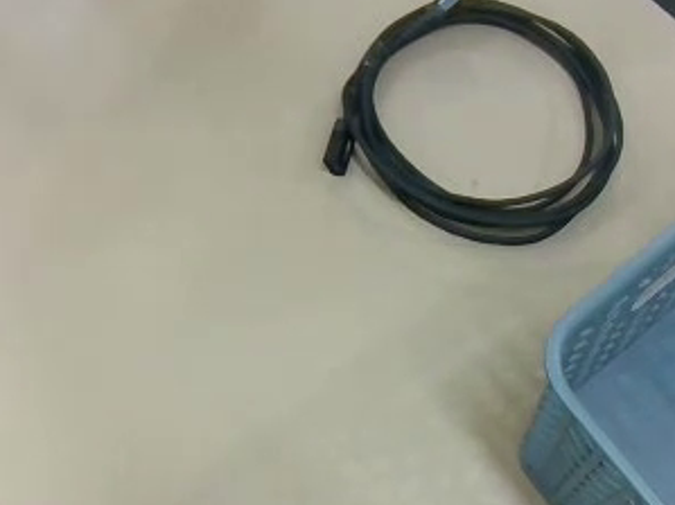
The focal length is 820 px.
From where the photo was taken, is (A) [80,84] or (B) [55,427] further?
(A) [80,84]

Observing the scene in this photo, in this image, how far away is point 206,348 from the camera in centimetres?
42.1

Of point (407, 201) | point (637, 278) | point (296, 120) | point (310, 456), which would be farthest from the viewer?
point (296, 120)

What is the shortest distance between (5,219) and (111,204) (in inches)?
2.66

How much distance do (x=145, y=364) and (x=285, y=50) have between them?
8.70 inches

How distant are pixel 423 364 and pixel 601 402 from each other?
9.5 cm

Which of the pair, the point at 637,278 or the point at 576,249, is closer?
the point at 637,278

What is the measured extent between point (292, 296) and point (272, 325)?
2.0 centimetres

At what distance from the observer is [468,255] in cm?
44.1

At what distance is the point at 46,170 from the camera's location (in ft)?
1.567

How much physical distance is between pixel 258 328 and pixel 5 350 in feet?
0.468

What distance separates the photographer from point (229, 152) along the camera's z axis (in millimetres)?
478

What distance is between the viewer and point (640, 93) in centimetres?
49.2

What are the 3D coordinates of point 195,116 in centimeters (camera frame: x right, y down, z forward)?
(-8.6, -8.4, 49.1)

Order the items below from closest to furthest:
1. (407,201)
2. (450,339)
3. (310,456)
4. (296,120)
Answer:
(310,456) → (450,339) → (407,201) → (296,120)

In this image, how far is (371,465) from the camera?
15.34 inches

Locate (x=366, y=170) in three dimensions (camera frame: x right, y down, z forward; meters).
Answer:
(0.017, -0.048, 0.468)

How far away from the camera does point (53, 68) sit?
0.515 m

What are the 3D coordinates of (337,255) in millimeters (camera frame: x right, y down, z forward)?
(0, 2, 443)

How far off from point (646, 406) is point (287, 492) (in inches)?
7.44

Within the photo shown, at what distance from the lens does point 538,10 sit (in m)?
0.525

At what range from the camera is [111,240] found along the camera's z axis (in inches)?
17.83

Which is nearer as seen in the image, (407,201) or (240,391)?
(240,391)
